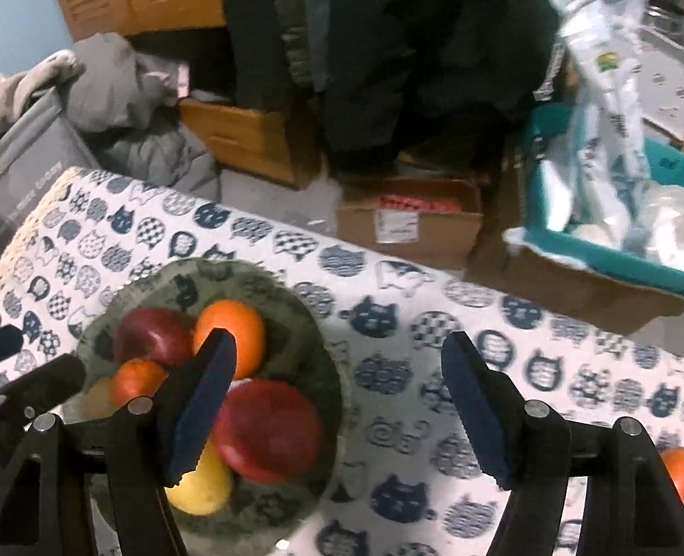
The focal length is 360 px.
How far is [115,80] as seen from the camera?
0.521 meters

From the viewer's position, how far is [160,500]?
0.052 m

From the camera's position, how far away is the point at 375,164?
28.43 inches

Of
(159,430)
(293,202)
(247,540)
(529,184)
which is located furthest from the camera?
(293,202)

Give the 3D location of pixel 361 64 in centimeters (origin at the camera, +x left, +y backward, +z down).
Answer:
(-2.4, -35.9, -24.7)

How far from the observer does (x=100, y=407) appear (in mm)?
205

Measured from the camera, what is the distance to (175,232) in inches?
13.33

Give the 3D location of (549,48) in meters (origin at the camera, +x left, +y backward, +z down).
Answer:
(-0.256, -0.310, -0.271)

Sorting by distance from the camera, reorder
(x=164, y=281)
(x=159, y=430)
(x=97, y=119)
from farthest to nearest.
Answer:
(x=97, y=119), (x=164, y=281), (x=159, y=430)

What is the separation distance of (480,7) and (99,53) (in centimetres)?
71.1

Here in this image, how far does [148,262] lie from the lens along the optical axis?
33.3 centimetres

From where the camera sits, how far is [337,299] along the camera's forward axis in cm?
29.5

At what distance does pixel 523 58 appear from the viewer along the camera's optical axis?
33.4cm

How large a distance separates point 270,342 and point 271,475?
0.118 meters

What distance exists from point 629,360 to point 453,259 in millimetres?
462

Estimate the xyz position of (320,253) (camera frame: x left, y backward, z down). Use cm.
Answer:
(1.9, -31.1, -2.1)

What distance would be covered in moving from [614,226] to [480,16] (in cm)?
32.1

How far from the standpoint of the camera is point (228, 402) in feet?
0.681

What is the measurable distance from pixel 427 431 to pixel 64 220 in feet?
1.570

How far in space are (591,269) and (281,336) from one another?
36.5 cm

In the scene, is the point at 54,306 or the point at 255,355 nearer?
the point at 255,355

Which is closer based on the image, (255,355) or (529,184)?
(255,355)

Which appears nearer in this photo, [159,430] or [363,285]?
[159,430]
